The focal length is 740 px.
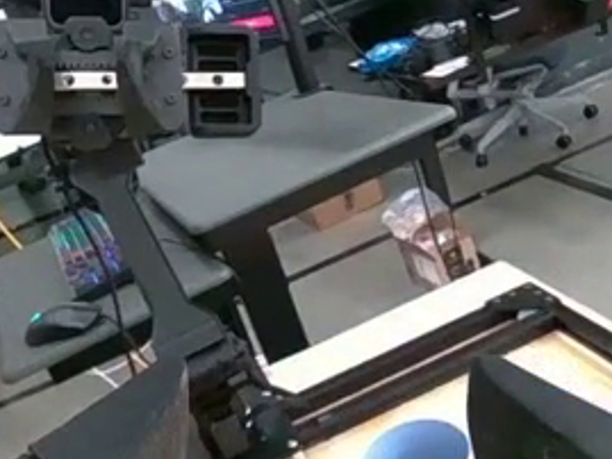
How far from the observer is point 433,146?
1.222 meters

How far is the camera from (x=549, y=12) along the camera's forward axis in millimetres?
2503

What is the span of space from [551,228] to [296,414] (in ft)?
8.368

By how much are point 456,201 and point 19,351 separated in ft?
9.439

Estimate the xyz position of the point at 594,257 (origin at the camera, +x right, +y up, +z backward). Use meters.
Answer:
(1.062, -0.109, -2.800)

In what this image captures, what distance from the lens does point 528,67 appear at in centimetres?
398.8

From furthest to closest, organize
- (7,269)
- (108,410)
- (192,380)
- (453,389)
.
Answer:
(7,269)
(453,389)
(192,380)
(108,410)

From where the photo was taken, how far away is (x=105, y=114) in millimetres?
411

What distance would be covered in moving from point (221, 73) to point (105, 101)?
6.9 centimetres

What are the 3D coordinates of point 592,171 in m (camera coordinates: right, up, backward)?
(1.299, 0.260, -3.467)

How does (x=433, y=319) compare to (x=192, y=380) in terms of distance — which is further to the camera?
(x=433, y=319)

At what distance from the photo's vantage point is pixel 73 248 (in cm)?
137.4

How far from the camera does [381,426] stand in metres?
0.760

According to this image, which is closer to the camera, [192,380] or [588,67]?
[192,380]

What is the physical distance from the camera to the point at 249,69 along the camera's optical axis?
435 mm

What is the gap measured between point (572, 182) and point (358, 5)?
1.396 m

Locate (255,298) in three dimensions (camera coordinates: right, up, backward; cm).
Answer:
(-7.8, -10.6, -111.6)

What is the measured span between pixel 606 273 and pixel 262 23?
1983mm

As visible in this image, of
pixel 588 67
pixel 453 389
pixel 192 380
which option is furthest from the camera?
pixel 588 67

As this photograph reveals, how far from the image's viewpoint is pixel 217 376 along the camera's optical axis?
0.693 metres

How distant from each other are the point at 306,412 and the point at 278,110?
0.972 metres

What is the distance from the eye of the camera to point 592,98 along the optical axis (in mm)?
4239
